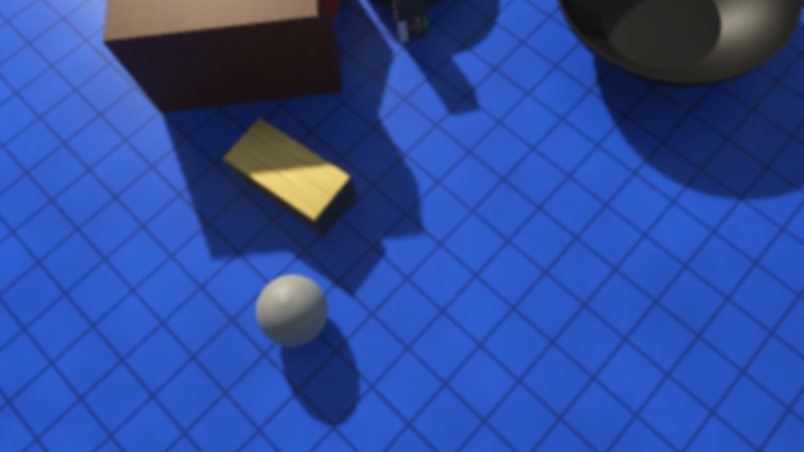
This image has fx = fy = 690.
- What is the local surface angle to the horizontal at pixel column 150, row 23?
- roughly 0 degrees
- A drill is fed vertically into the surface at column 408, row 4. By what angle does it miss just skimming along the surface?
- roughly 0 degrees
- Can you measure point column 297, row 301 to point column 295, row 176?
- roughly 80mm
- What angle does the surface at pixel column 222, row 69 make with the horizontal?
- roughly 90 degrees
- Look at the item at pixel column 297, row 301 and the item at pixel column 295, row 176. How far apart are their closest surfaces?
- roughly 32mm
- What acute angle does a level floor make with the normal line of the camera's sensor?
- roughly 69 degrees
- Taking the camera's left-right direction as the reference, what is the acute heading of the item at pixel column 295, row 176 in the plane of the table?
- roughly 36 degrees
